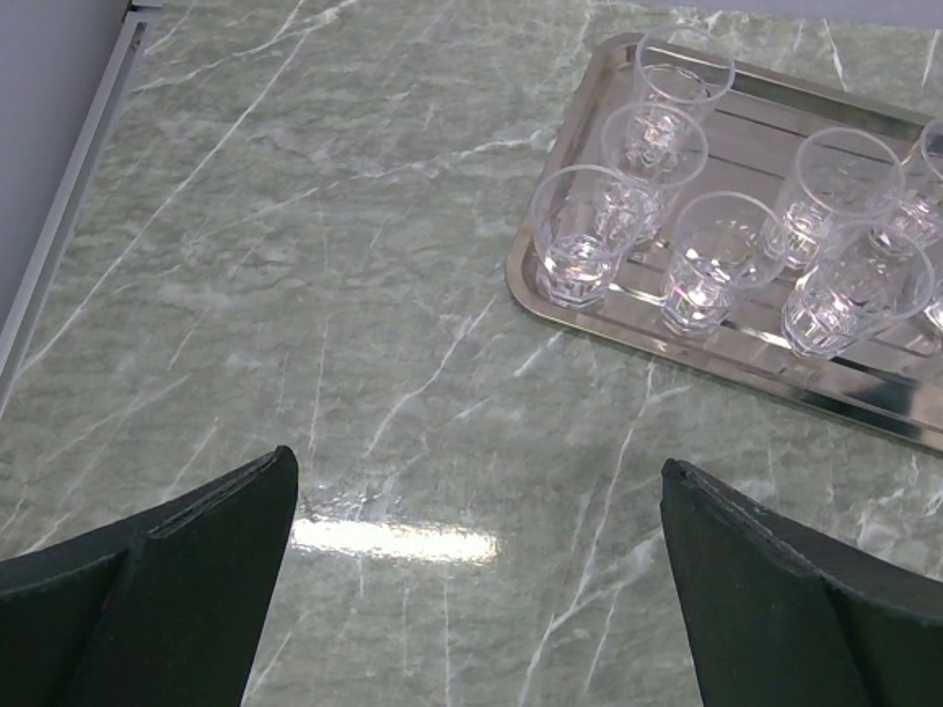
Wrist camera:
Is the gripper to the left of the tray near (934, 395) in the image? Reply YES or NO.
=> YES
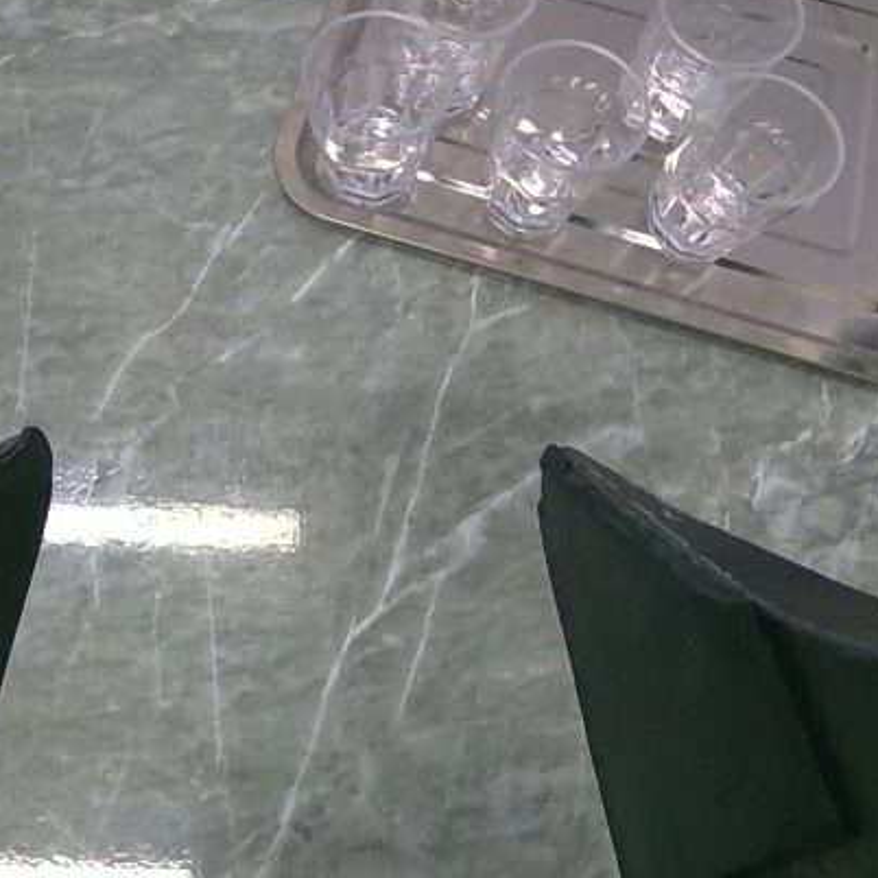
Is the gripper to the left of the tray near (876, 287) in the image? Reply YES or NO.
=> YES
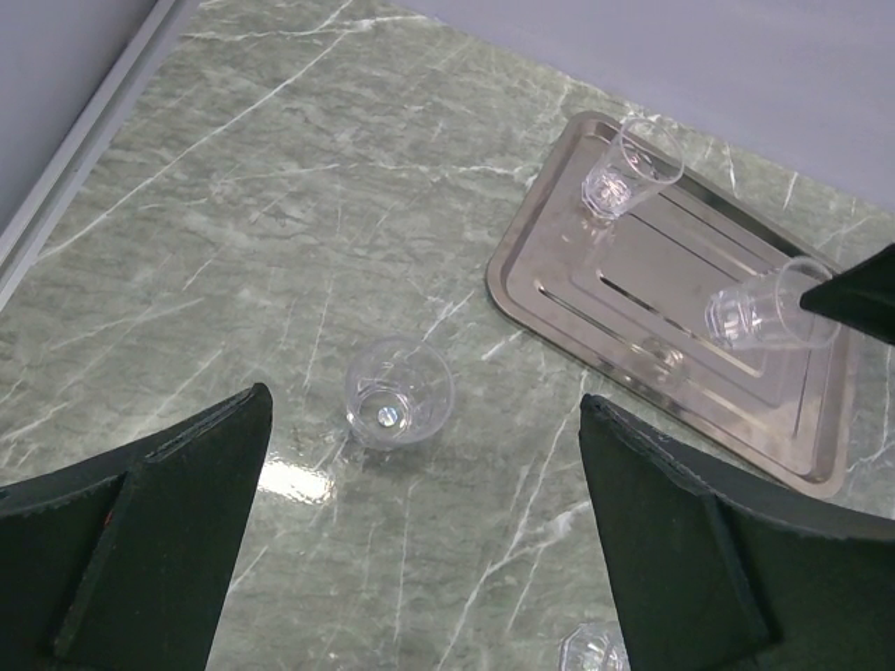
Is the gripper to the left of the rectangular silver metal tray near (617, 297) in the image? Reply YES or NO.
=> YES
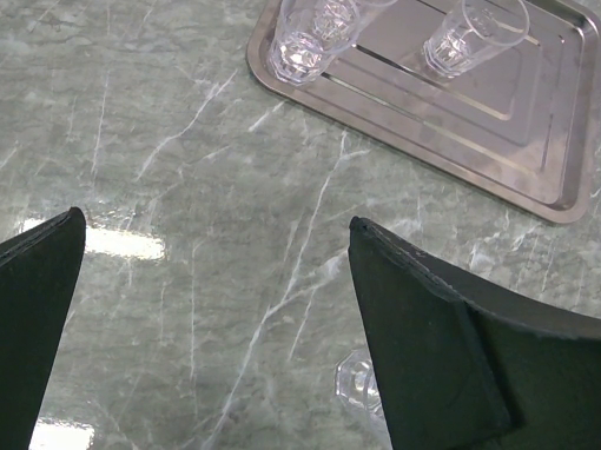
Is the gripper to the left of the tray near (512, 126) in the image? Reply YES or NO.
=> YES
